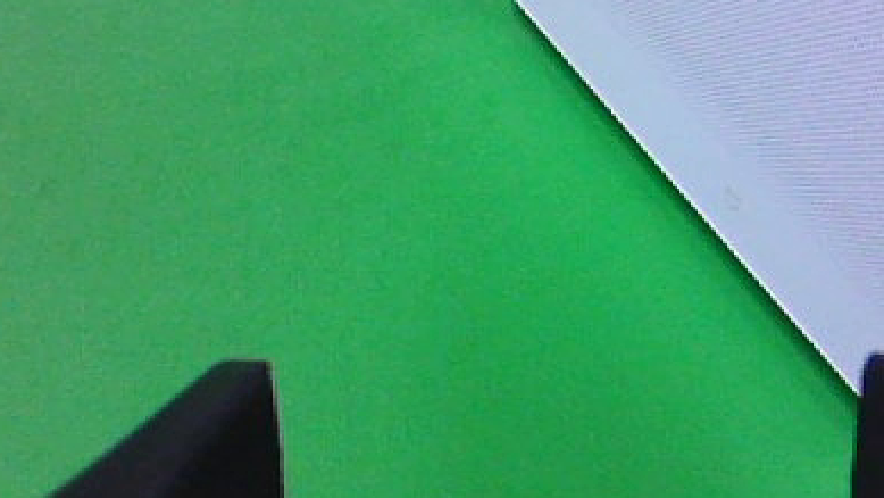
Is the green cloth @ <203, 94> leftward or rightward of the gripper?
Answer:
Left, that's it.
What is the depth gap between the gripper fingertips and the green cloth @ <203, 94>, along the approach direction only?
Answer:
Looks like 0.384 meters.
